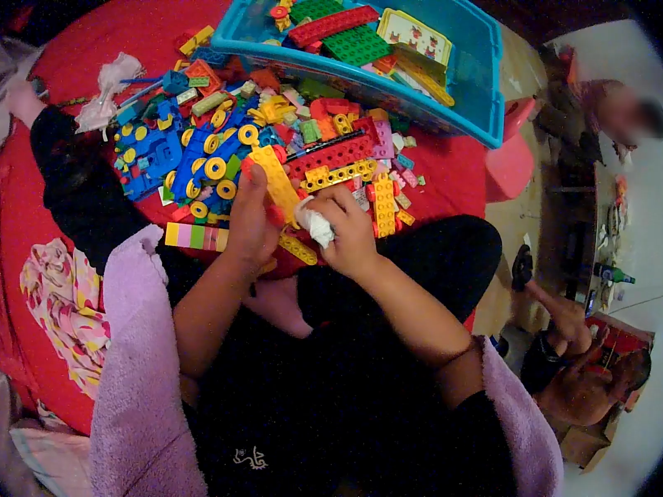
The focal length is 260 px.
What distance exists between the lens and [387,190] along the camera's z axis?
390mm

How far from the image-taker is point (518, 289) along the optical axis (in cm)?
125.6

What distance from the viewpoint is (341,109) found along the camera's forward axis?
343 mm

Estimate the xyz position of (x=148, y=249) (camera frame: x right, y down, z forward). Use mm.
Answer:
(-248, -2, 284)

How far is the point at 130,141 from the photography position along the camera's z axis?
0.941 ft

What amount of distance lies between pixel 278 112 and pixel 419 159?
0.253 metres

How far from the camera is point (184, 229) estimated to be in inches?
12.07

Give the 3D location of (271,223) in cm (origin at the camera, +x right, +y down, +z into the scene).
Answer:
(-6.9, -3.0, 29.1)

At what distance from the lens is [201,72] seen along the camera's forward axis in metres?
0.283

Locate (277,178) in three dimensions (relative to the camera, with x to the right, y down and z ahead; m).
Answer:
(-0.064, -0.083, 0.292)

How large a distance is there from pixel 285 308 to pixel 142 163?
31.7 centimetres

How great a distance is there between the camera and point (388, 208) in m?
0.406

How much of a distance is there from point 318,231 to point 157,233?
0.772ft

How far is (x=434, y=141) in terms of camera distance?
41.7 centimetres

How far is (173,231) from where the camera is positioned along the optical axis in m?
0.301

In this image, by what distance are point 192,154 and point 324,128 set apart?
19.4cm

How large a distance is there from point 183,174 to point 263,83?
0.176m
